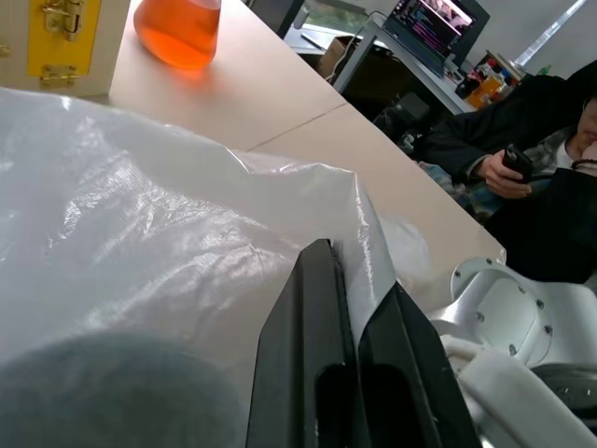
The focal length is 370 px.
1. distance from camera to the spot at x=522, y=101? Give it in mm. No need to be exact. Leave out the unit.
1026
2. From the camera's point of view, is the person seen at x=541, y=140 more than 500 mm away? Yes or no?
Yes
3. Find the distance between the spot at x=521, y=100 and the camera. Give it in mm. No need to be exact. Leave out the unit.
1029
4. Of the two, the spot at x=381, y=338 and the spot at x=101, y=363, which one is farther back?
spot at x=101, y=363
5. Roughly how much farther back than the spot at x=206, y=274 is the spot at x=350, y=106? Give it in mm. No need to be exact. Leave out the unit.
556
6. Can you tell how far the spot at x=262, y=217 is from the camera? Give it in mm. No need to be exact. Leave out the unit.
116
